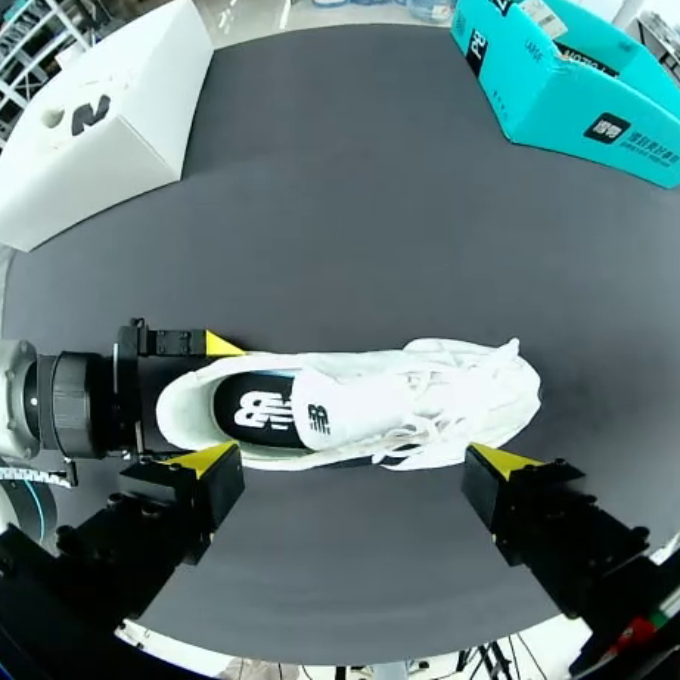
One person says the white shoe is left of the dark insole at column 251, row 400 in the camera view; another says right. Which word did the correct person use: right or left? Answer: Right.
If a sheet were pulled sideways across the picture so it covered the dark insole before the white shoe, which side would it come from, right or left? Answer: Left.
